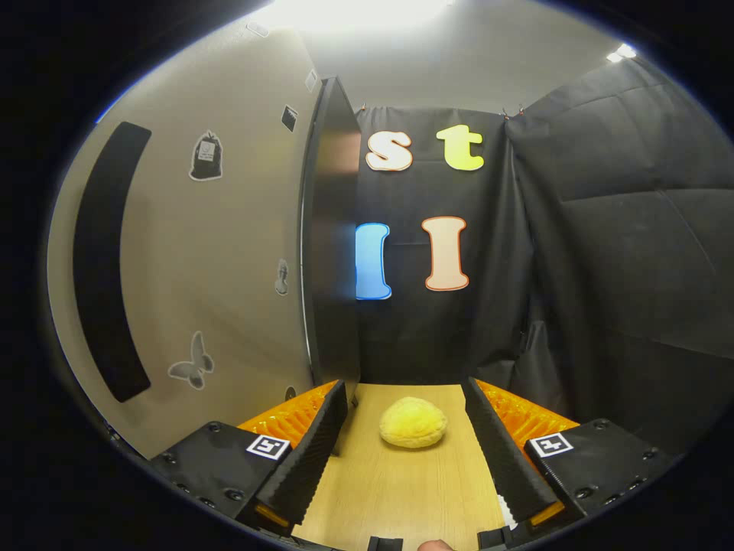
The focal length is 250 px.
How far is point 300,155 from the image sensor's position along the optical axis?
333 mm

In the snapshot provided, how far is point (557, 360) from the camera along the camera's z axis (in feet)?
1.85

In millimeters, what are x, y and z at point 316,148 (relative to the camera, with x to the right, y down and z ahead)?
(-90, -234, 346)

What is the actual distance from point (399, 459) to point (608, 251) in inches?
30.21

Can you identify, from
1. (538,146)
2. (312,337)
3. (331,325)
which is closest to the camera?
(312,337)

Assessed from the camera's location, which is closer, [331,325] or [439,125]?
[331,325]

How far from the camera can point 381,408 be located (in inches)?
24.99

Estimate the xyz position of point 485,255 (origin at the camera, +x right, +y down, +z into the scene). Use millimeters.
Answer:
(449, -88, 853)

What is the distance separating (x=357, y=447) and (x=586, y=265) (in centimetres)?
80.8

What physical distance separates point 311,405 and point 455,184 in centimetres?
97.6

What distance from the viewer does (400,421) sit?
1.492ft

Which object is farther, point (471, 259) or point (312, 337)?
point (471, 259)

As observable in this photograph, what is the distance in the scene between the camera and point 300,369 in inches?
13.51

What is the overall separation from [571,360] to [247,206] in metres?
0.86

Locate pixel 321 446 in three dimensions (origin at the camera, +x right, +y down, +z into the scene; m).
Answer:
(-0.025, 0.088, 0.086)

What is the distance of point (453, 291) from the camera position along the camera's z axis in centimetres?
86.9

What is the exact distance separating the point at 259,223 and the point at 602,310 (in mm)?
754

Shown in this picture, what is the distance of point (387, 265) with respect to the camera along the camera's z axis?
0.89m

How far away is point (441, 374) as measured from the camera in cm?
87.7

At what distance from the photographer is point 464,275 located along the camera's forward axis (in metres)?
0.86

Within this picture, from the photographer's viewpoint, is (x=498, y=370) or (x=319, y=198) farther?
(x=498, y=370)

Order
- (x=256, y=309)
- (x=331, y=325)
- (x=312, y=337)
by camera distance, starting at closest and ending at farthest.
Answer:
1. (x=256, y=309)
2. (x=312, y=337)
3. (x=331, y=325)

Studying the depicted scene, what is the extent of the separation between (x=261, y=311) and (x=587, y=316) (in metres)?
0.75
